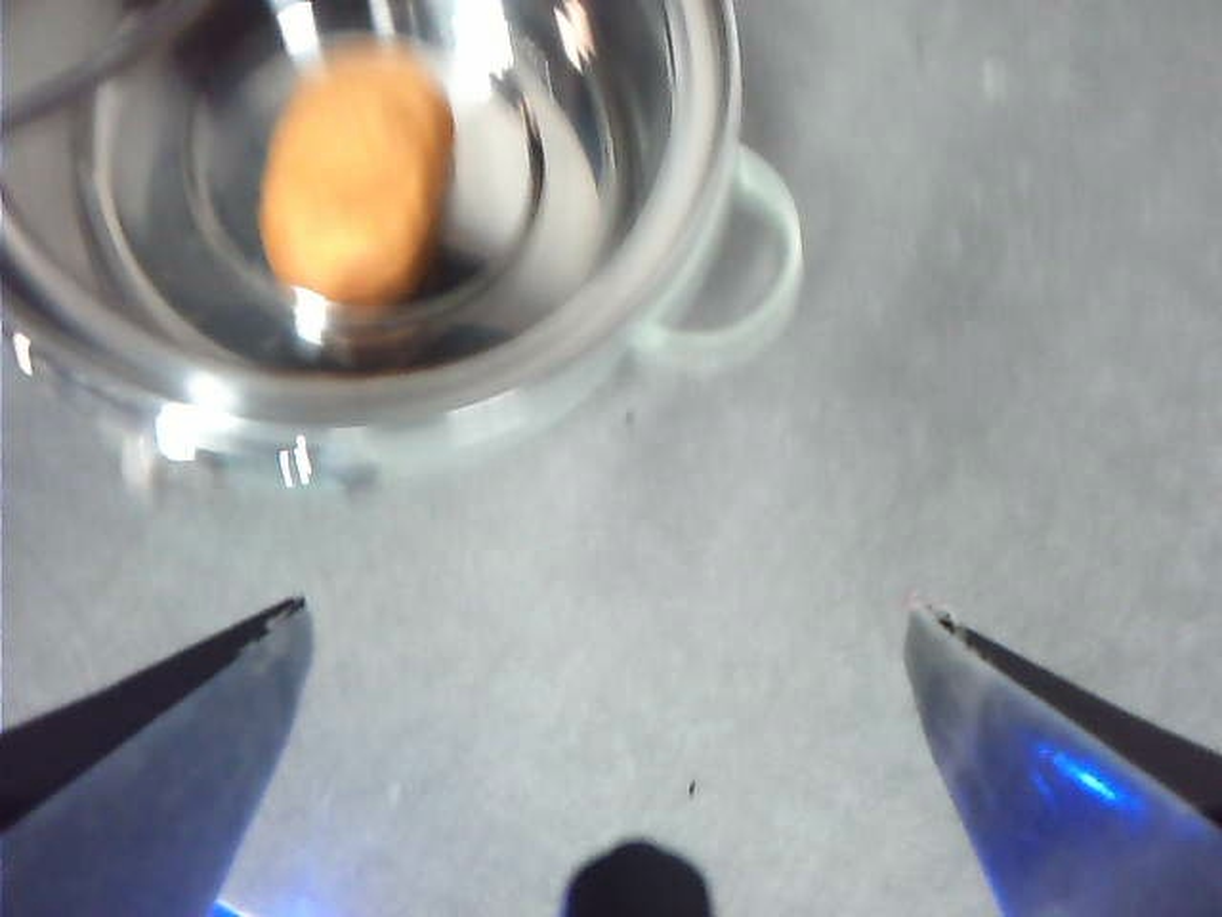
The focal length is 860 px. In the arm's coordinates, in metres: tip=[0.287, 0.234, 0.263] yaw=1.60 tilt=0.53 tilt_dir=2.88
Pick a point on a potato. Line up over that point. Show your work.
Potato: pixel (358, 176)
Where the gripper would land: (523, 589)
Error right in the image ≈ -0.066 m
Error up in the image ≈ 0.140 m
Image right, in the arm's axes = (cos(yaw), sin(yaw)) = (cos(1.60), sin(1.60)) = (-0.029, 1.000)
Image up, in the arm's axes = (-sin(yaw), cos(yaw)) = (-1.000, -0.029)
Move = error right · image right + error up · image up = -0.066 · (-0.029, 1.000) + 0.140 · (-1.000, -0.029) = (-0.138, -0.070) m
Target = tip + move = (0.287, 0.234) + (-0.138, -0.070) = (0.149, 0.164) m
Distance to move = √((-0.138)² + (-0.070)²) = 0.155 m
Lined up before moving (within 0.02 m)? 0.155 ≥ 0.02, so no
